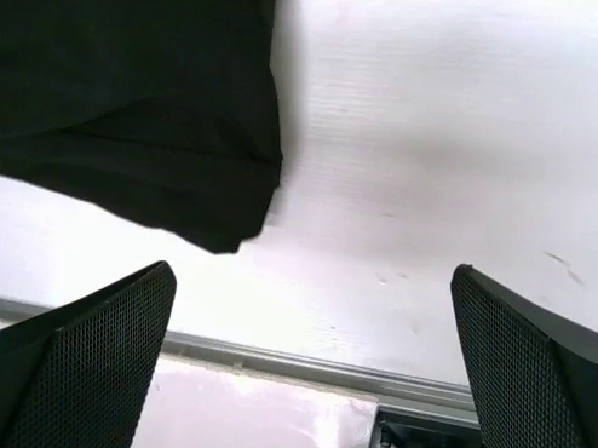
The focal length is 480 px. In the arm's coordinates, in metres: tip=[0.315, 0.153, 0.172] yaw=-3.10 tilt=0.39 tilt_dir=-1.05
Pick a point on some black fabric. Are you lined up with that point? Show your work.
Black fabric: at (108, 81)
Where the gripper would land: (372, 109)
Offset right in the image ≈ -0.162 m
Offset up in the image ≈ 0.013 m
Image right, in the arm's axes = (cos(yaw), sin(yaw)) = (cos(-3.10), sin(-3.10)) = (-0.999, -0.042)
Image up, in the arm's axes = (-sin(yaw), cos(yaw)) = (0.042, -0.999)
Move = offset right * image right + offset up * image up = -0.162 * (-0.999, -0.042) + 0.013 * (0.042, -0.999) = (0.162, -0.006) m
Target = tip + move = (0.315, 0.153) + (0.162, -0.006) = (0.477, 0.147) m
Length of the move = sqrt(0.162^2 + (-0.006)^2) = 0.162 m
Lined up (within 0.02 m)? 0.162 >= 0.02, so no
